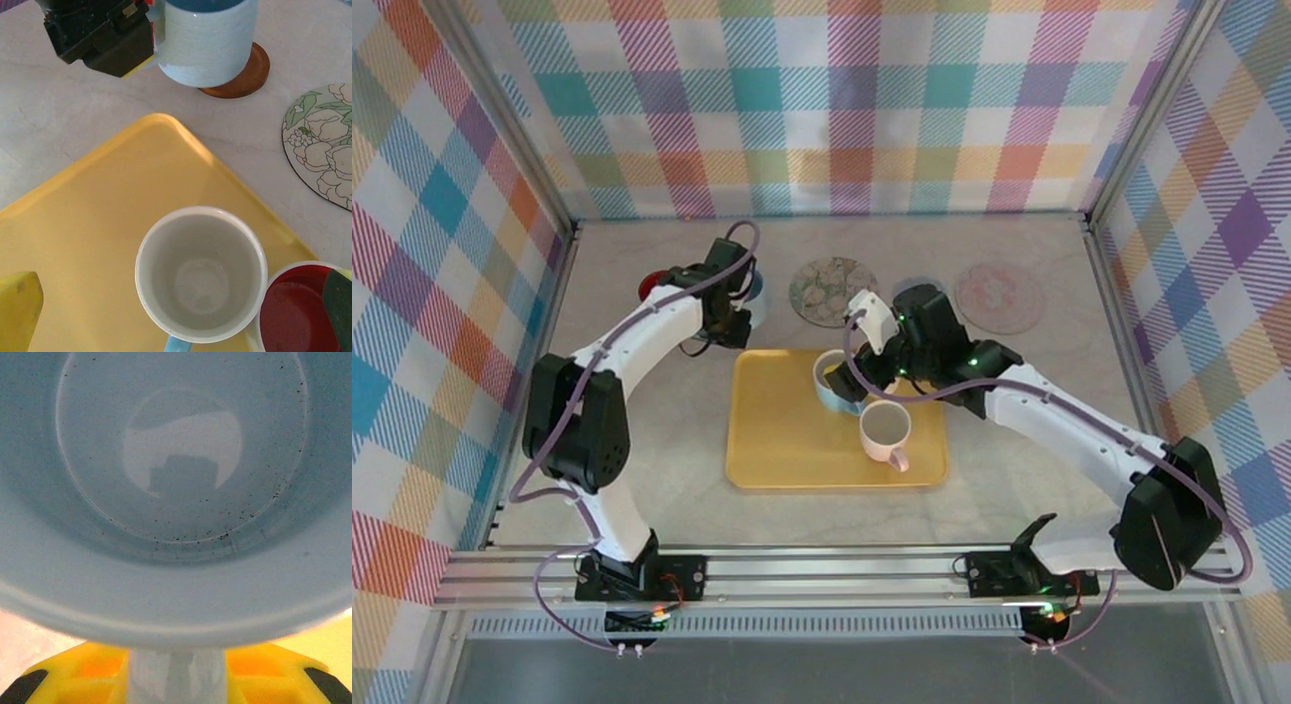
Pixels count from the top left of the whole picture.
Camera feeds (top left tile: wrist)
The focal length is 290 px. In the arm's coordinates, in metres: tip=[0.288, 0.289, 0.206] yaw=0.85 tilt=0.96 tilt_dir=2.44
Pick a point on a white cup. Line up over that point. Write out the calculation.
White cup: pixel (200, 275)
Where the gripper would land: (189, 317)
Error right in the picture ≈ 0.012 m
Error up in the picture ≈ 0.035 m
Picture right, in the arm's axes = (cos(yaw), sin(yaw)) = (cos(0.85), sin(0.85)) = (0.660, 0.751)
Picture up, in the arm's axes = (-sin(yaw), cos(yaw)) = (-0.751, 0.660)
Move = error right × picture right + error up × picture up = 0.012 × (0.660, 0.751) + 0.035 × (-0.751, 0.660) = (-0.018, 0.032) m
New position = tip + move = (0.288, 0.289) + (-0.018, 0.032) = (0.270, 0.321) m
Length of the move = √((-0.018)² + 0.032²) = 0.037 m
Lined up already (within 0.02 m)? 0.037 ≥ 0.02, so no
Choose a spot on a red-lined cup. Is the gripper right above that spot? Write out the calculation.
Red-lined cup: pixel (292, 315)
Where the gripper would land: (189, 317)
Error right in the picture ≈ 0.089 m
Error up in the picture ≈ 0.000 m
Picture right, in the arm's axes = (cos(yaw), sin(yaw)) = (cos(0.85), sin(0.85)) = (0.660, 0.751)
Picture up, in the arm's axes = (-sin(yaw), cos(yaw)) = (-0.751, 0.660)
Move = error right × picture right + error up × picture up = 0.089 × (0.660, 0.751) + 0.000 × (-0.751, 0.660) = (0.059, 0.067) m
New position = tip + move = (0.288, 0.289) + (0.059, 0.067) = (0.347, 0.356) m
Length of the move = √(0.059² + 0.067²) = 0.089 m
Lined up (within 0.02 m)? 0.089 ≥ 0.02, so no
